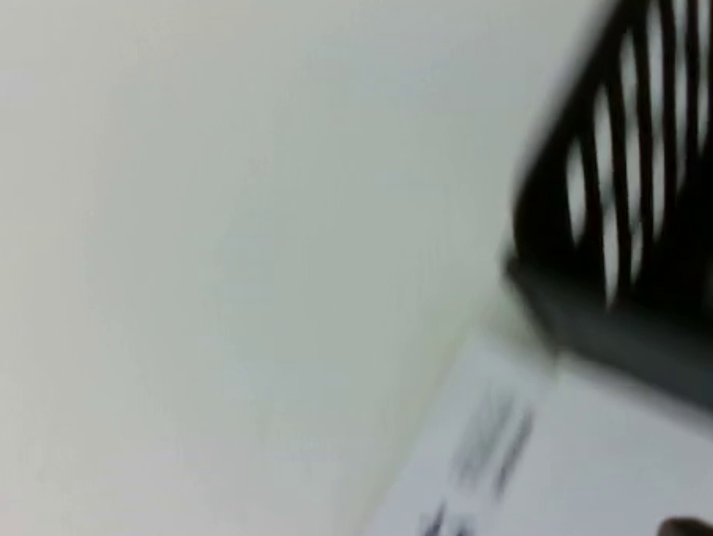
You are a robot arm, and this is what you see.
**Question:** camera distance: pixel (19,456) less than the stand seen at (666,169)?
**Answer:** No.

**Question:** Is pixel (144,193) further back in the scene than pixel (254,353)?
**Answer:** Yes.

**Question:** What distance separates pixel (158,249) from the stand seen at (666,169)?
**Answer:** Straight line: 20.3 cm.

**Question:** How far away from the viewer does pixel (551,38) sit?
**Answer:** Around 33.5 cm.

**Question:** How far off is pixel (405,27) from whoever took this picture?
**Answer:** The depth is 36.6 cm.

**Question:** What's the camera's distance to pixel (158,249)?
**Answer:** Roughly 37.7 cm from the viewpoint.

